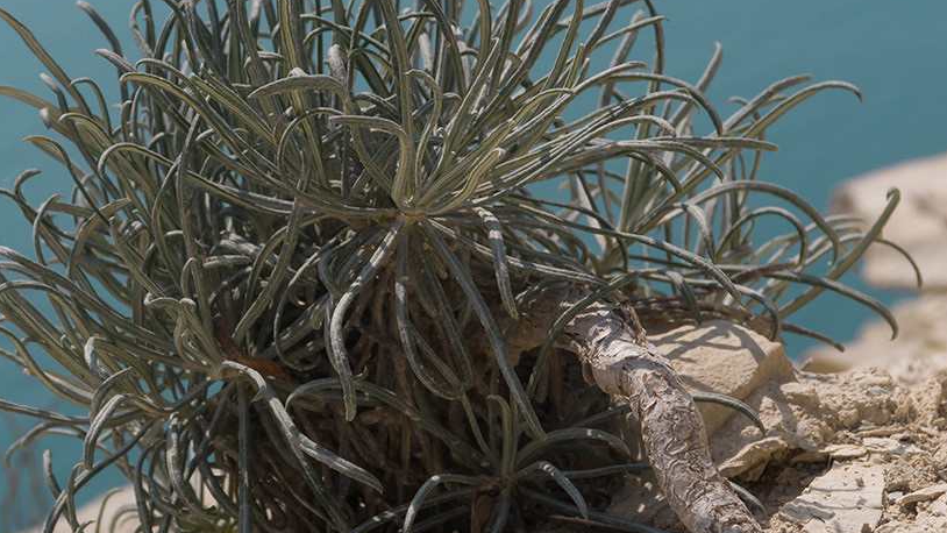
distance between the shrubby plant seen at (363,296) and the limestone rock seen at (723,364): 11 centimeters
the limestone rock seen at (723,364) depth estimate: 58 centimeters
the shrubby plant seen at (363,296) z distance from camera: 57 centimeters
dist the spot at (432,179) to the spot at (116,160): 10 centimeters
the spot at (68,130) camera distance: 59 centimeters
